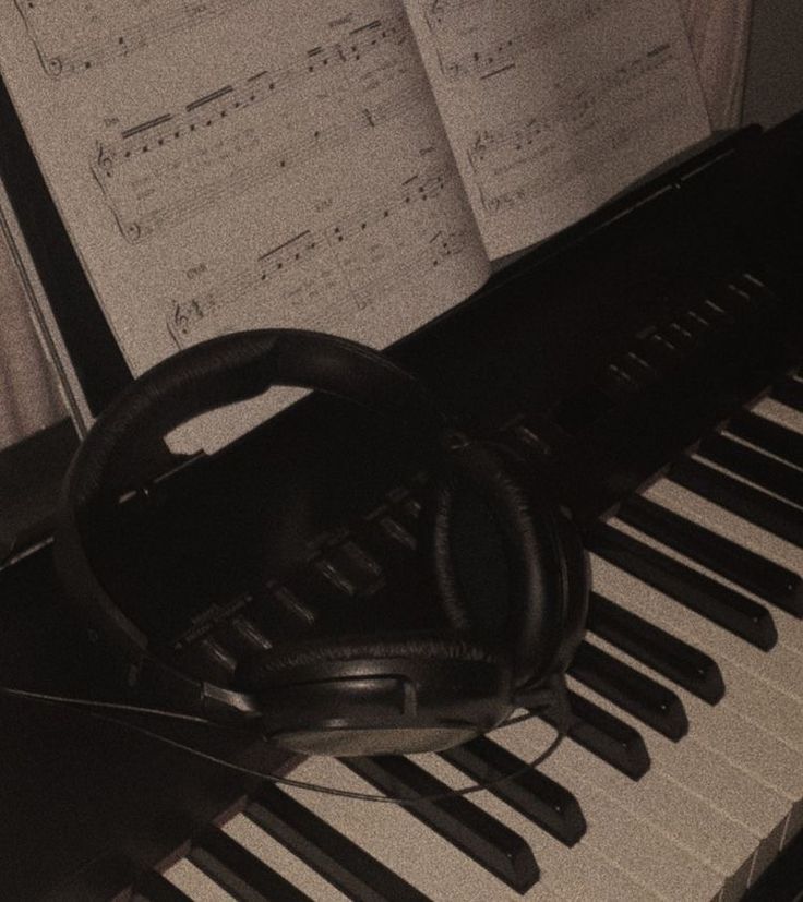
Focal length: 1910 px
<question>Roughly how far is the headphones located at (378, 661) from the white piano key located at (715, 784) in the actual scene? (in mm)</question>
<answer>185 mm.</answer>
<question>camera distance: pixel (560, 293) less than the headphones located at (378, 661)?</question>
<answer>Nope.</answer>
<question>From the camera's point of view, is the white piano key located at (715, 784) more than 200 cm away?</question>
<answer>Nope.</answer>
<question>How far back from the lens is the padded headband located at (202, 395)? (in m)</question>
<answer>0.710 m.</answer>
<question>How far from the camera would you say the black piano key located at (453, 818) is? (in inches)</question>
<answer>28.8 in.</answer>
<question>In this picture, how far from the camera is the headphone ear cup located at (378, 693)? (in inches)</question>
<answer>25.4 in.</answer>
